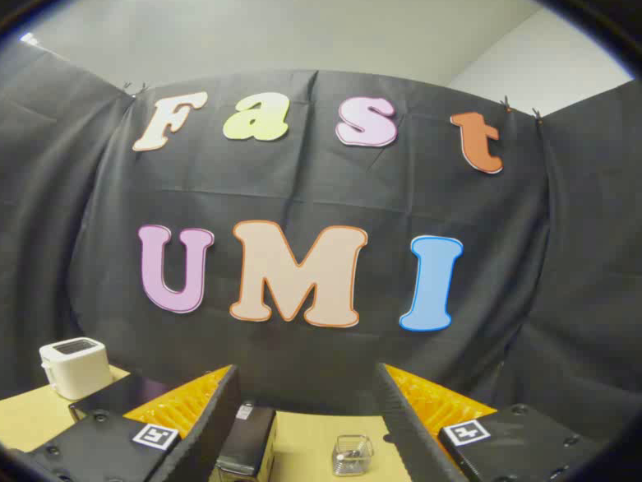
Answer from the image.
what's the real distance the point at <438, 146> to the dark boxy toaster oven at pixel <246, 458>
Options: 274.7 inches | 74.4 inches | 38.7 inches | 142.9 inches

38.7 inches

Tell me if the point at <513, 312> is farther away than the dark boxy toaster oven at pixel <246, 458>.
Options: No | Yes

Yes

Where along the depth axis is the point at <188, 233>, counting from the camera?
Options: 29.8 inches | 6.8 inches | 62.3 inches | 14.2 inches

29.8 inches

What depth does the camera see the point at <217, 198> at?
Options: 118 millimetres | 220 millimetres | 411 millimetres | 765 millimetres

765 millimetres

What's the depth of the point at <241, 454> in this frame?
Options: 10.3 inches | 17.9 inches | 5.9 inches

10.3 inches

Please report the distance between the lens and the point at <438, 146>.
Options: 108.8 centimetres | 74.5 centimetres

74.5 centimetres

